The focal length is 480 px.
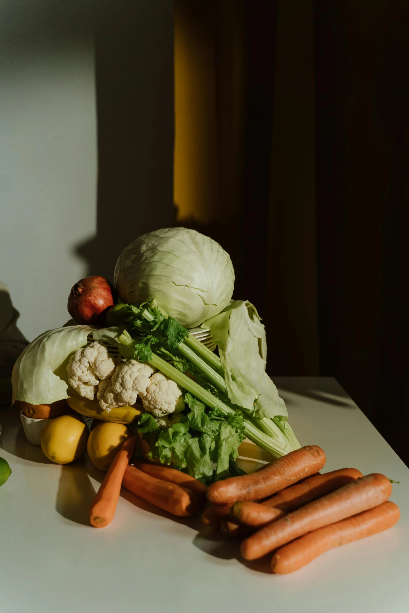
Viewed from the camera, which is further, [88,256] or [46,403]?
[88,256]

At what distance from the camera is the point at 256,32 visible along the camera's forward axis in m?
1.59

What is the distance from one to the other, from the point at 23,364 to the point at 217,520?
1.77 ft

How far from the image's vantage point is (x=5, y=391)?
4.61 feet

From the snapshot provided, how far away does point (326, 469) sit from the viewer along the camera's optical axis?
1.03 metres

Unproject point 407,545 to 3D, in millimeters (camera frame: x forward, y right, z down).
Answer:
(806, 338, 398)

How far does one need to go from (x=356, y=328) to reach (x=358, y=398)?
11.0 inches

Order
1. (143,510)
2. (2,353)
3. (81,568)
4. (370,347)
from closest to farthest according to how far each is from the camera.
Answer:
(81,568) → (143,510) → (2,353) → (370,347)

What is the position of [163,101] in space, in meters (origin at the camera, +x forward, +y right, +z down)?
(1.68, -0.14, -0.71)

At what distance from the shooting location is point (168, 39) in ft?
5.37

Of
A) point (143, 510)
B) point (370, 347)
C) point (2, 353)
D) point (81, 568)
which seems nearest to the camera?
point (81, 568)

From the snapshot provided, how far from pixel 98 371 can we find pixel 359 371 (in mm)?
1089

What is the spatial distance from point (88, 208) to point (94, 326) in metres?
0.71

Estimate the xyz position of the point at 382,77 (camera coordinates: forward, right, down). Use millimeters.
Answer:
(1585, 584, -752)

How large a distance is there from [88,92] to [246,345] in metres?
1.08

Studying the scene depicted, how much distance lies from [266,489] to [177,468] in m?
0.19

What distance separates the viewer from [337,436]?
120 centimetres

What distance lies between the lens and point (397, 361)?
168 cm

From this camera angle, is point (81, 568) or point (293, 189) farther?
point (293, 189)

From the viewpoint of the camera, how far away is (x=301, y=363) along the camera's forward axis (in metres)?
1.75

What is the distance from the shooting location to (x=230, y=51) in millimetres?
1516

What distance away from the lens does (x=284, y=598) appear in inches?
27.1
